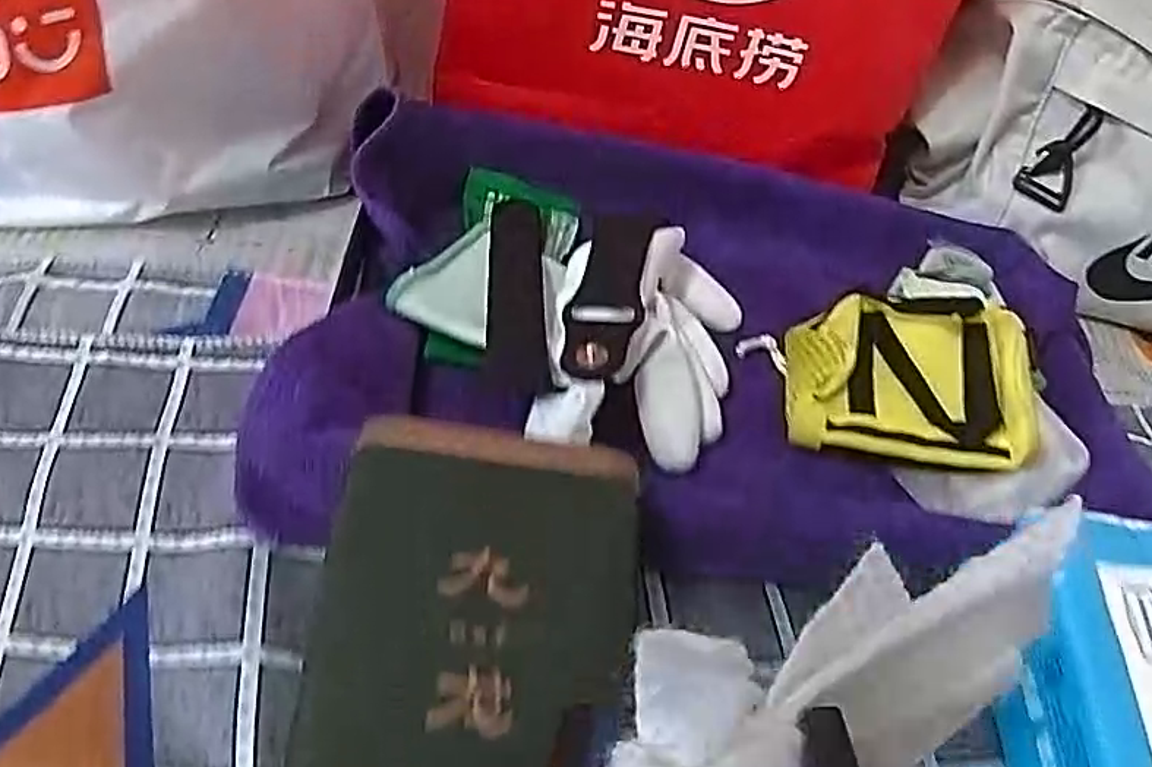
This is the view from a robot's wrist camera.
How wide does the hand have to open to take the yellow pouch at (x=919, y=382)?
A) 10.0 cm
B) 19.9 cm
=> A
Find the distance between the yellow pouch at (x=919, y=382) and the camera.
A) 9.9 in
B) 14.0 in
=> B
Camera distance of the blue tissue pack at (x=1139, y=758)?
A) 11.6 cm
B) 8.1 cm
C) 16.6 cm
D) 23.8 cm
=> D
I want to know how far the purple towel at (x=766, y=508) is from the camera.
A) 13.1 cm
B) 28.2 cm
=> B
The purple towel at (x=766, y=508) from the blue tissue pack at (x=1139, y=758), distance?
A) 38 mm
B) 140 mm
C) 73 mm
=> B
